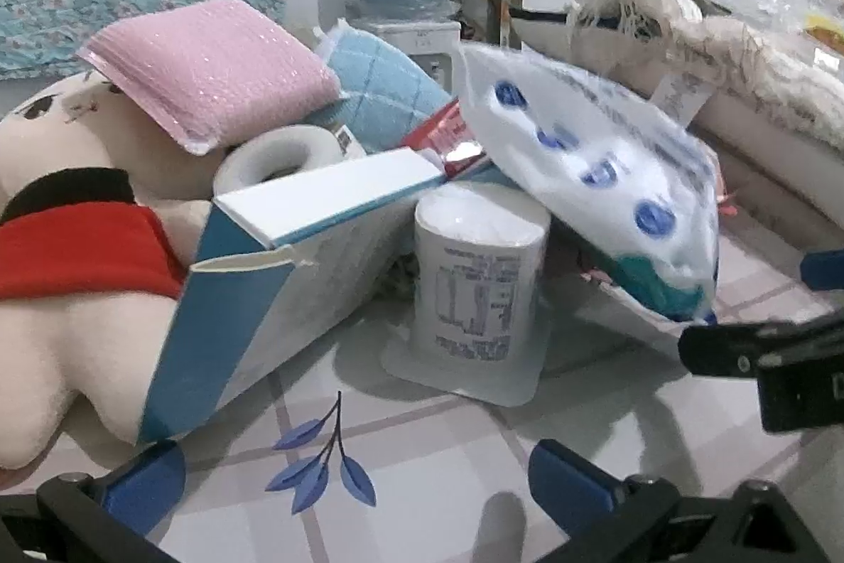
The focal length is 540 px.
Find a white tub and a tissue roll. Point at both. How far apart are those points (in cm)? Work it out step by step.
White tub: pixel (477, 278), depth ≈ 16.2 cm
Tissue roll: pixel (282, 157), depth ≈ 19.4 cm
Offset in the image plane ≈ 8.0 cm
Depth offset = 19.4 - 16.2 = 3.2 cm
Straight-line distance = sqrt(offset in the image plane^2 + depth offset^2) = sqrt(8.0^2 + 3.2^2) = 8.6 cm
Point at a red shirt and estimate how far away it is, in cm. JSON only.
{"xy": [69, 278], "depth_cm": 15.8}
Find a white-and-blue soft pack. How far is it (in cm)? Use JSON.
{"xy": [602, 157], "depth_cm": 16.2}
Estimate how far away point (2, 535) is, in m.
0.065
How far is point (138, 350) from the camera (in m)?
0.157
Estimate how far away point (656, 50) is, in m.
0.318
